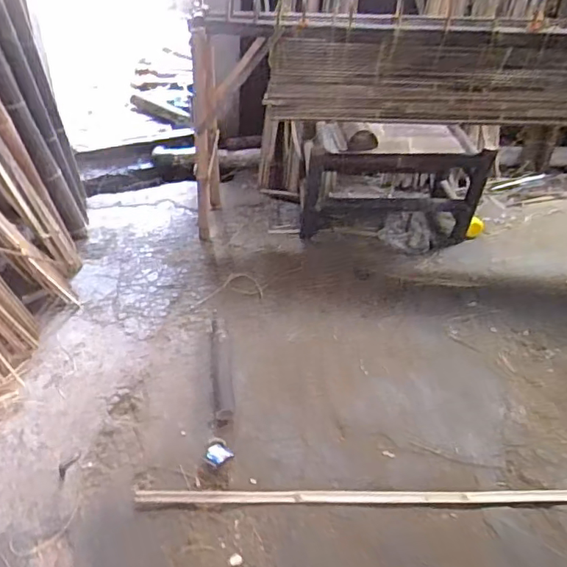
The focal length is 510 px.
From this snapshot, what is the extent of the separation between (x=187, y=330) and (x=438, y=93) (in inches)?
55.37

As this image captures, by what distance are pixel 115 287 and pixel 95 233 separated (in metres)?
0.48

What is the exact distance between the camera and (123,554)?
4.088 ft

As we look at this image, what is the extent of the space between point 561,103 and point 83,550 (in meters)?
2.38

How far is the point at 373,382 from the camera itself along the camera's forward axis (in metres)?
1.86

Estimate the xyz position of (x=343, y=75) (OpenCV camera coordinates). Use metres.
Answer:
(0.226, -0.836, 2.348)

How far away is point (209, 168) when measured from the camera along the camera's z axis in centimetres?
249.3

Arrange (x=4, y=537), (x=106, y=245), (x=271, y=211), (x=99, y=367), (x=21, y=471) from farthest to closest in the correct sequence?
(x=271, y=211) → (x=106, y=245) → (x=99, y=367) → (x=21, y=471) → (x=4, y=537)

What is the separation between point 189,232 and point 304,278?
615 mm

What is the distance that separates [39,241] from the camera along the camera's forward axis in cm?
216.7

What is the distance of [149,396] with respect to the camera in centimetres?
171.0

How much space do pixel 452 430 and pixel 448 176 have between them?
143.4 centimetres

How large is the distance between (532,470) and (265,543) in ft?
2.98

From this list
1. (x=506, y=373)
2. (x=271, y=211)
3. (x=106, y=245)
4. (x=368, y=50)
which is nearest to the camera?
(x=506, y=373)

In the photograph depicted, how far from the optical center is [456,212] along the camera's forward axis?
264.5 cm

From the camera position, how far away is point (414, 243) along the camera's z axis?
2.61 m

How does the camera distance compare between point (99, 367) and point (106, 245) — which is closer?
point (99, 367)

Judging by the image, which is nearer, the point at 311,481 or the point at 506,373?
the point at 311,481

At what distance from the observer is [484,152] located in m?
2.47

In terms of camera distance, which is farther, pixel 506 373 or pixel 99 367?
pixel 506 373

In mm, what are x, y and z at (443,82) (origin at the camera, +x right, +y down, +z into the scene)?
(610, -764, 2286)

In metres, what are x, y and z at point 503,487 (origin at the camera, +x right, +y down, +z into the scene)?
(0.678, 0.643, 1.589)

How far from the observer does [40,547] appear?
1.23m
